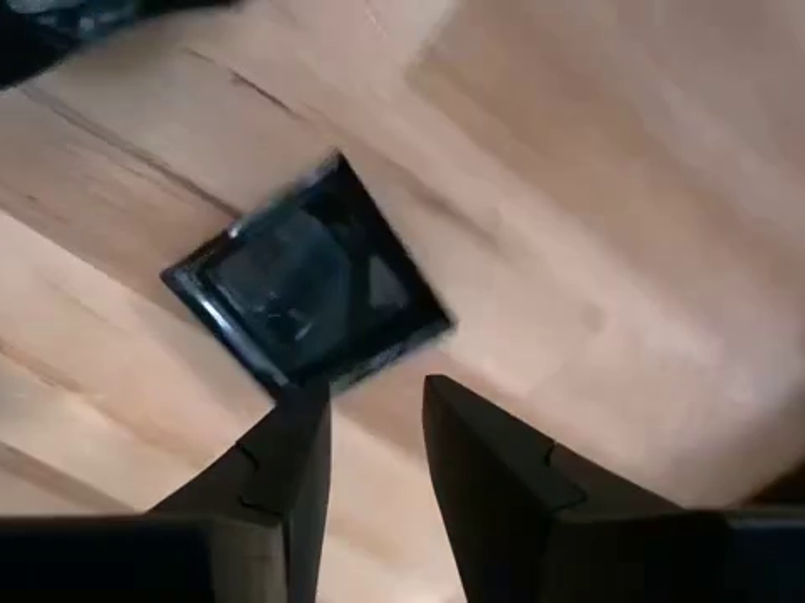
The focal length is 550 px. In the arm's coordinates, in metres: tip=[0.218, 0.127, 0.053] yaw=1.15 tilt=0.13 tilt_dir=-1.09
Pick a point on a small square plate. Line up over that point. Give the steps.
Small square plate: at (306, 288)
Going straight down, the gripper lands at: (386, 280)
Error right in the image: about -0.023 m
Error up in the image: about -0.003 m
Image right, in the arm's axes = (cos(yaw), sin(yaw)) = (cos(1.15), sin(1.15)) = (0.408, 0.913)
Image up, in the arm's axes = (-sin(yaw), cos(yaw)) = (-0.913, 0.408)
Move = error right * image right + error up * image up = -0.023 * (0.408, 0.913) + (-0.003) * (-0.913, 0.408) = (-0.007, -0.022) m
New position = tip + move = (0.218, 0.127) + (-0.007, -0.022) = (0.211, 0.105) m
Length of the move = sqrt((-0.007)^2 + (-0.022)^2) = 0.023 m
Lined up already (within 0.02 m)? 0.023 >= 0.02, so no
